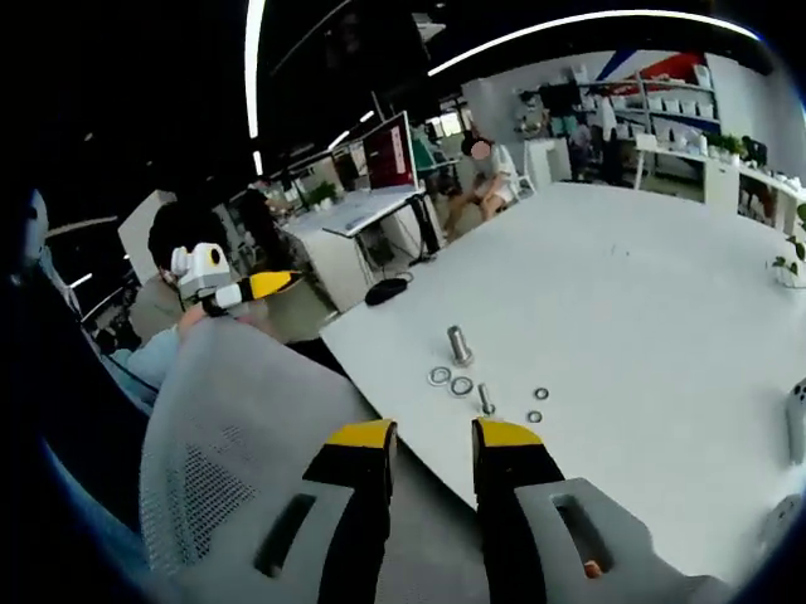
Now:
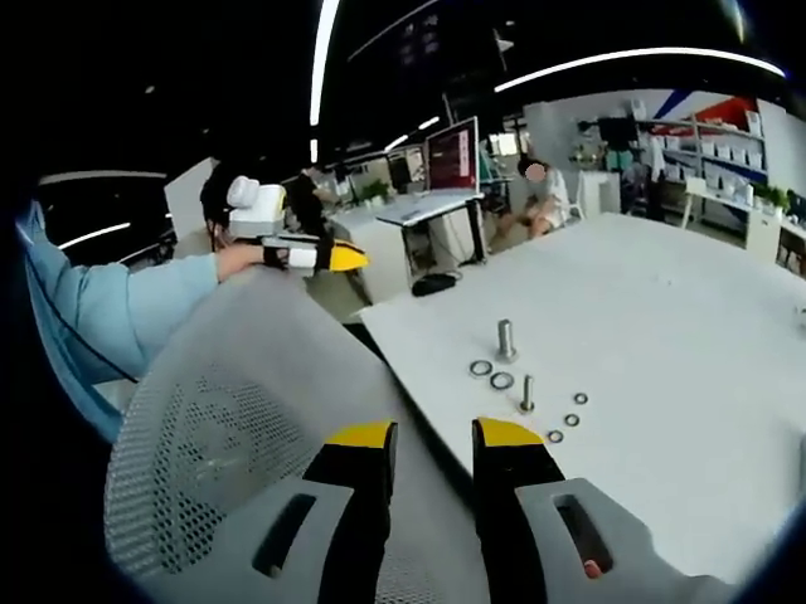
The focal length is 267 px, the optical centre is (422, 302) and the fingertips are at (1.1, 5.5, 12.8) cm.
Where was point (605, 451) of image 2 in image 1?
[572, 443]
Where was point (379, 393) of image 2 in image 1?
[348, 411]
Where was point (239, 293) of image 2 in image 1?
[201, 350]
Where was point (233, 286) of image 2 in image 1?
[194, 345]
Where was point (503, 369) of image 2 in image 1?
[461, 373]
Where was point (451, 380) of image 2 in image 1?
[414, 391]
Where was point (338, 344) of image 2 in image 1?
[301, 370]
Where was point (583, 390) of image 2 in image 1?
[543, 385]
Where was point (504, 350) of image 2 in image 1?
[459, 355]
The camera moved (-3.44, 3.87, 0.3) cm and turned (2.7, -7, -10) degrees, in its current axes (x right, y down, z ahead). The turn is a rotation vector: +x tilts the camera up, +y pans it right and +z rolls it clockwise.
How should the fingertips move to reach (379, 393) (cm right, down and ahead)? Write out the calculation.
Match in image 1: (348, 411)
Lens distortion: too large to triangulate
Depth: about 36.3 cm
Right of the camera: about -6.2 cm
Down from the camera: about 13.1 cm
Offset = (right, down, depth) - fingertips = (-6.2, 13.1, 36.3) - (1.1, 5.5, 12.8) = (-7.3, 7.6, 23.5) cm
Would closing now pinch that exact spot? no
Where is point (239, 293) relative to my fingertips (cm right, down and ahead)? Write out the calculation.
Match in image 1: (201, 350)
Lens distortion: too large to triangulate
Depth: about 23.2 cm
Right of the camera: about -19.2 cm
Down from the camera: about -0.9 cm
Offset = (right, down, depth) - fingertips = (-19.2, -0.9, 23.2) - (1.1, 5.5, 12.8) = (-20.3, -6.4, 10.4) cm
Would closing now pinch that exact spot? no
